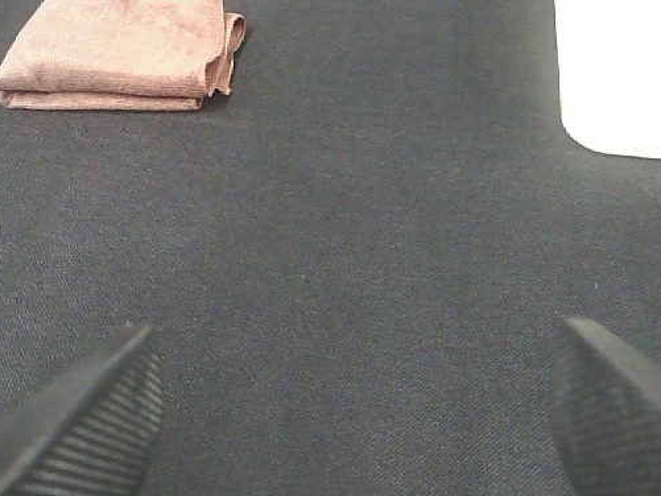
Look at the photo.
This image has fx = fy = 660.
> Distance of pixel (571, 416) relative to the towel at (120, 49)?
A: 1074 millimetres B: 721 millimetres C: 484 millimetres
C: 484 millimetres
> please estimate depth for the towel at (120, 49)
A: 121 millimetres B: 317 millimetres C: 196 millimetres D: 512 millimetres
D: 512 millimetres
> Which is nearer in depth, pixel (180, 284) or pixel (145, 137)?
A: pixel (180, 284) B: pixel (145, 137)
A: pixel (180, 284)
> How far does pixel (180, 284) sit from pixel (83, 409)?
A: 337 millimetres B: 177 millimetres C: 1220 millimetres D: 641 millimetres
A: 337 millimetres
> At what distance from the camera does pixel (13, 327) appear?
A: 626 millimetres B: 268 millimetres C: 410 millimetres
C: 410 millimetres
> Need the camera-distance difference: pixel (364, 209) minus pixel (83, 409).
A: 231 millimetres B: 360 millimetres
B: 360 millimetres
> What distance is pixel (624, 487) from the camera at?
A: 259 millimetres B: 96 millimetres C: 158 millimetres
B: 96 millimetres
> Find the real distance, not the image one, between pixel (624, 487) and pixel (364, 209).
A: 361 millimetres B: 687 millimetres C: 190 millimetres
A: 361 millimetres
